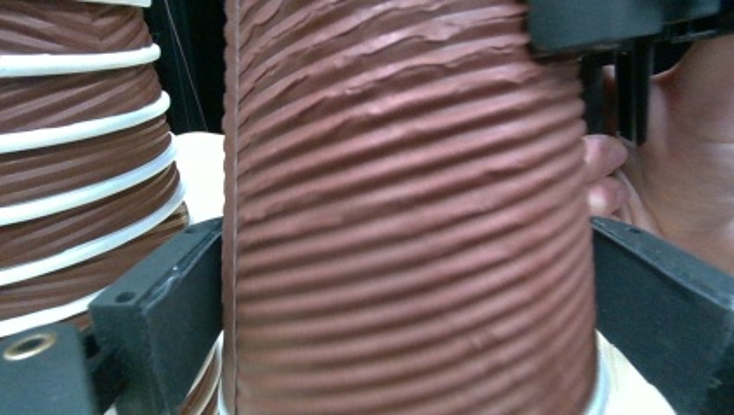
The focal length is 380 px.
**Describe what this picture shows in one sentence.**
A close-up view shows a brown object with a ridged surface between dark gripper jaws, with a similar brown object wrapped in white bands on the left and part of a hand on the right.

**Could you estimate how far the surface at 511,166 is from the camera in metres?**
0.055 meters

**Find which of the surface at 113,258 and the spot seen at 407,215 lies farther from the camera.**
the surface at 113,258

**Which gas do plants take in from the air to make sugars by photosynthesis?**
Carbon dioxide

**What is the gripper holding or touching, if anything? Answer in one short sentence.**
It seems to be holding a reddish-brown object with a ridged surface.

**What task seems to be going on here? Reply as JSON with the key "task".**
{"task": "gripping or handling a brown ridged object"}

